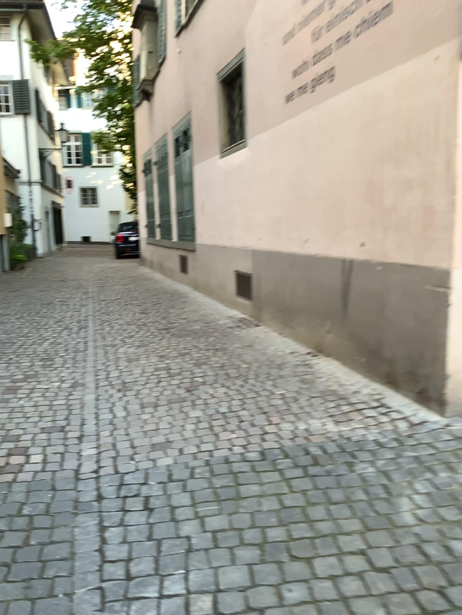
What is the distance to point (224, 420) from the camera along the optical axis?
3.28m

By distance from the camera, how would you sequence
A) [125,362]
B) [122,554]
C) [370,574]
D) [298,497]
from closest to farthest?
[370,574], [122,554], [298,497], [125,362]

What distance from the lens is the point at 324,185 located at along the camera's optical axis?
4363 mm

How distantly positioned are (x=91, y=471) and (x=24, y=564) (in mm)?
750

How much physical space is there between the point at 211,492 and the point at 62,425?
50.6 inches

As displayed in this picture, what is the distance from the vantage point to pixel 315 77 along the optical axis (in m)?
4.41

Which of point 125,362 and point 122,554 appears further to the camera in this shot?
point 125,362

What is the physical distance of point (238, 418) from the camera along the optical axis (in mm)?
3305

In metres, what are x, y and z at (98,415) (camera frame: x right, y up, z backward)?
(-0.88, -0.77, -3.41)

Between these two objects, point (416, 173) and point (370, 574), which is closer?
point (370, 574)

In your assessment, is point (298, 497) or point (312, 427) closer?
point (298, 497)

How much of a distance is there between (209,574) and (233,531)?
0.87ft

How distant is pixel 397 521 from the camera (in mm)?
2111

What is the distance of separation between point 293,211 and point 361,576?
143 inches

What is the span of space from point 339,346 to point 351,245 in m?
0.85

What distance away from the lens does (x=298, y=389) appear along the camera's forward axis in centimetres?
377

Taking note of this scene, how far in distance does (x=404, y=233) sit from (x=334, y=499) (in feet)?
6.11

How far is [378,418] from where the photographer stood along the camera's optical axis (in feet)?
10.3

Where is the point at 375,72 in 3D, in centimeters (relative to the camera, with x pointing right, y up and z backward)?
(102, 161, -359)

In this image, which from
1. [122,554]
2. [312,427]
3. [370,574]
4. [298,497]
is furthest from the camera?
[312,427]

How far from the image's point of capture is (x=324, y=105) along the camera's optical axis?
427 centimetres

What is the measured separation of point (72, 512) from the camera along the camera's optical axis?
2.29m

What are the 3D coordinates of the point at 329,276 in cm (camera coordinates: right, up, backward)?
(86, 21, -441)
